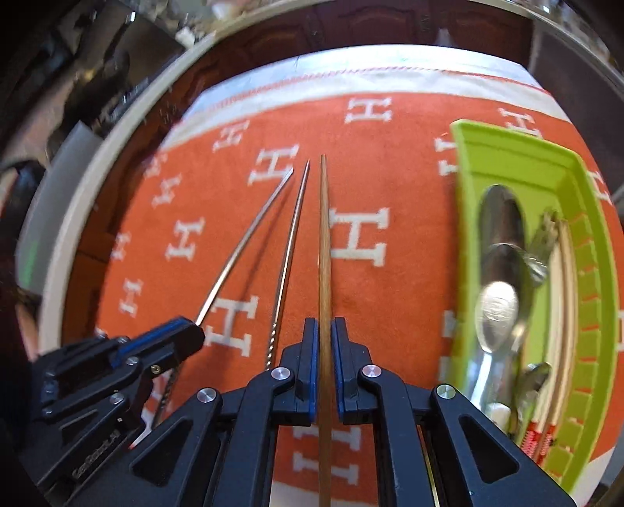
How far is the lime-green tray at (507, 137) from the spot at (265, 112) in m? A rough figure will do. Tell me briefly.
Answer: They're about 0.27 meters apart.
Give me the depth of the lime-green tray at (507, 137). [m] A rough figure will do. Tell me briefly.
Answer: That's 0.11 meters.
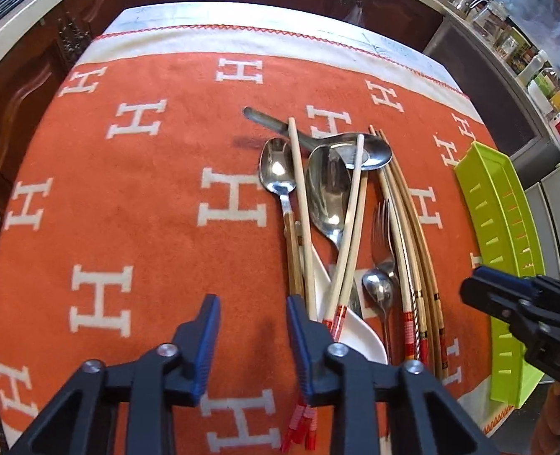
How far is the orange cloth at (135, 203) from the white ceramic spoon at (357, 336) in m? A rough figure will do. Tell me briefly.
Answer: They're about 0.17 meters apart.
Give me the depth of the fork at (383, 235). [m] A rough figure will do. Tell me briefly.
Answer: That's 0.19 meters.
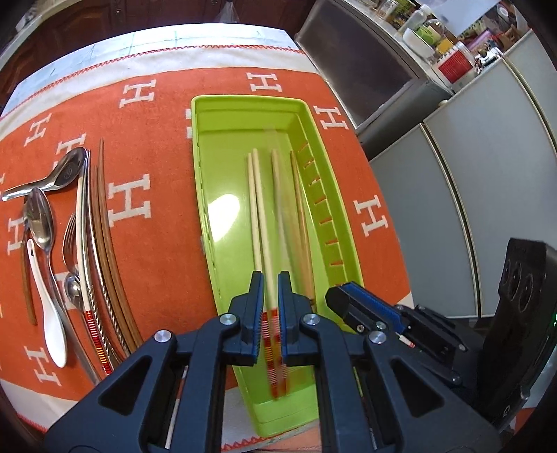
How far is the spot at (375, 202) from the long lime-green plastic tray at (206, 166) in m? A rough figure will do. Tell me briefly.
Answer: They're about 0.21 meters apart.
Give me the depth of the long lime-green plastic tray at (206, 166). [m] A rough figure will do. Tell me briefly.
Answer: That's 0.20 meters.
